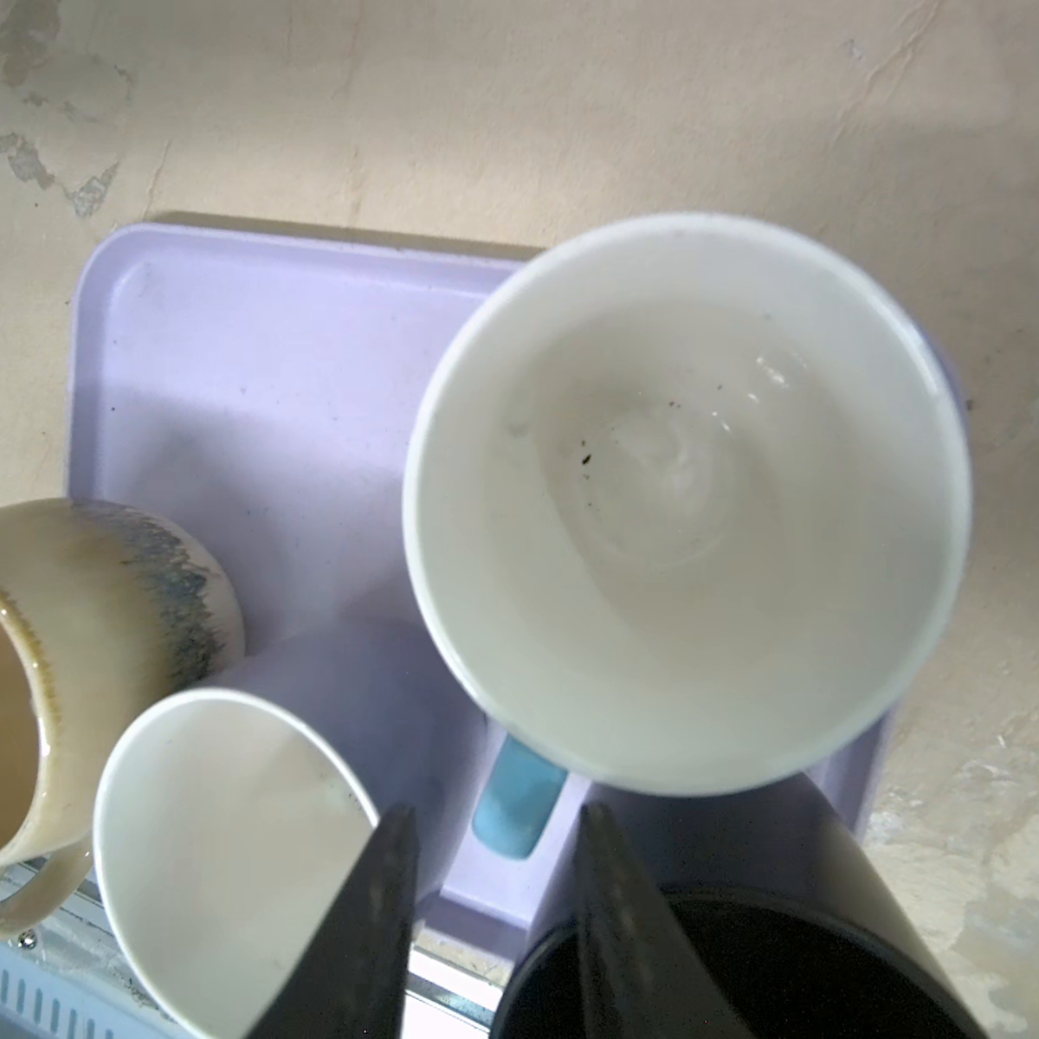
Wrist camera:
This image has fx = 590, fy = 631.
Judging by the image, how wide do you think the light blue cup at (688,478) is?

0.082 m.

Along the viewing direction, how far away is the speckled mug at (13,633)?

0.148 m.

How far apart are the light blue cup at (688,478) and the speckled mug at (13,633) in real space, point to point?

0.185 m.

